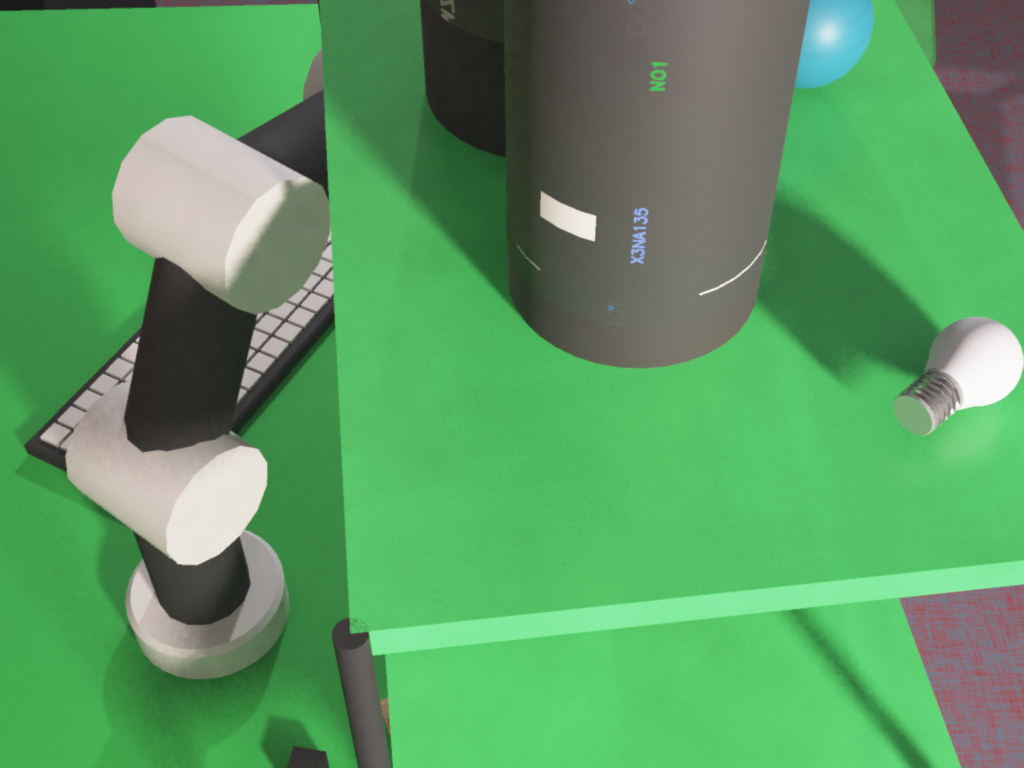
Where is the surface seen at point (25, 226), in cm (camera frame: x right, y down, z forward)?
(-43.3, -14.0, 120.7)

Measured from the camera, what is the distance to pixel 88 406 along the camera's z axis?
1.042 meters

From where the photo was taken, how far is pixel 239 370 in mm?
778

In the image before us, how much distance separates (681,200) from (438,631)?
11.1cm

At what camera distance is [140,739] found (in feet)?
2.869

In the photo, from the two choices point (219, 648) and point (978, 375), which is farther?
point (219, 648)

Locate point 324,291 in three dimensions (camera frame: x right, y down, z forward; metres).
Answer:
(-0.156, -0.077, 1.125)

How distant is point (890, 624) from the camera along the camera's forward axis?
50.3cm

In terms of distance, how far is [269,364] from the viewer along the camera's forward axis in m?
1.070

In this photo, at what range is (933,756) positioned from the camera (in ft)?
1.534

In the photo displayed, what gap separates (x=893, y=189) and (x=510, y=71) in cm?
14.0

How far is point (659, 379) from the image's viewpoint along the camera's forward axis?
34.4 centimetres

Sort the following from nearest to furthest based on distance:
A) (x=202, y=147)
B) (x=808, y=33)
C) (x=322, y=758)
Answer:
(x=808, y=33), (x=202, y=147), (x=322, y=758)

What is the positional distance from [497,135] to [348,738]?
572 millimetres

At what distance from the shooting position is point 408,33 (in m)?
0.447

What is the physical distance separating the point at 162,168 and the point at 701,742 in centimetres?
42.8

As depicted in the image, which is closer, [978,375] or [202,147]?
[978,375]
